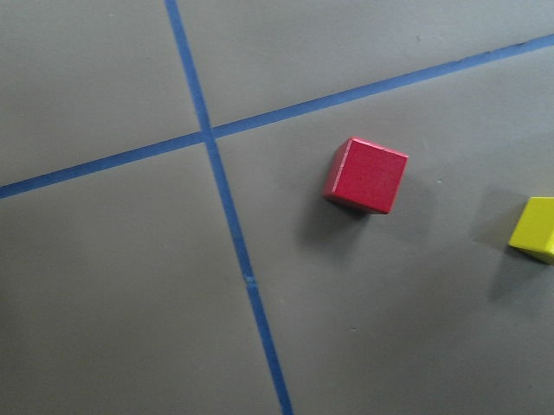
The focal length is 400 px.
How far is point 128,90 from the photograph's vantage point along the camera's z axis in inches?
13.70

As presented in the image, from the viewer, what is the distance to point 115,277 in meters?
0.347

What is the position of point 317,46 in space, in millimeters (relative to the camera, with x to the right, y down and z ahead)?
(35, -146, 358)

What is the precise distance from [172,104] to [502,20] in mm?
309

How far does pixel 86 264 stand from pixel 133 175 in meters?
0.087

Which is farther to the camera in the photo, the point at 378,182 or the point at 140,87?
the point at 140,87

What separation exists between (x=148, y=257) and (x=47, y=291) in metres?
0.090

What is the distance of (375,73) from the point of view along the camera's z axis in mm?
360

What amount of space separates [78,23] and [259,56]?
158mm

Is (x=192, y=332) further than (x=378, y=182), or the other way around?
(x=192, y=332)

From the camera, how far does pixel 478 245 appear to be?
365mm

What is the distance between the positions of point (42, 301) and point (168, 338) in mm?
111

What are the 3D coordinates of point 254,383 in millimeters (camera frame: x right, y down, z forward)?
(-20, 153, 354)

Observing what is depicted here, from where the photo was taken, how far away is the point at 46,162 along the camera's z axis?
0.344 metres

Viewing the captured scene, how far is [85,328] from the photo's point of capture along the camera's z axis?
34.5 cm

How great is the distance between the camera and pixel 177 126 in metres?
0.350

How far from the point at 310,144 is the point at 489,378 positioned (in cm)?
26.8

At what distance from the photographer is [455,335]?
0.364 meters

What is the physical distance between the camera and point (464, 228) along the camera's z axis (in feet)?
1.197

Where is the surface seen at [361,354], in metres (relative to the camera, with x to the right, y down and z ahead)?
(0.075, 0.129, 0.359)
